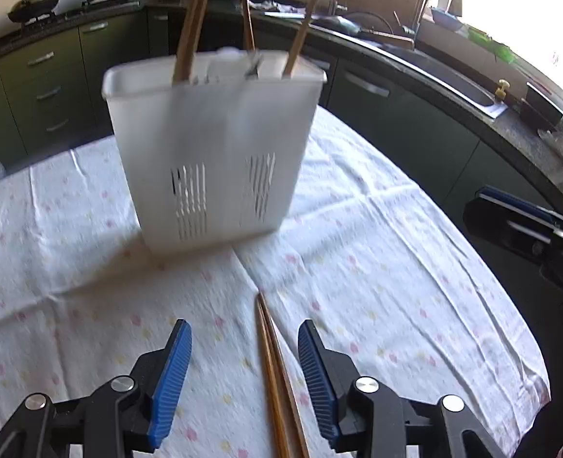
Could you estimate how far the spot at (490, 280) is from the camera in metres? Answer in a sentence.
The spot at (490, 280) appears at a camera distance of 0.308 meters.
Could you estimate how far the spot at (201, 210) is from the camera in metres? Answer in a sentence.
The spot at (201, 210) appears at a camera distance of 0.229 meters.
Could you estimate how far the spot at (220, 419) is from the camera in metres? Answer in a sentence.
The spot at (220, 419) appears at a camera distance of 0.173 meters.
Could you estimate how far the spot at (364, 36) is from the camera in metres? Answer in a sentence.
The spot at (364, 36) appears at a camera distance of 0.793 meters.
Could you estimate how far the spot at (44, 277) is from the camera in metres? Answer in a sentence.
The spot at (44, 277) appears at a camera distance of 0.212 meters.
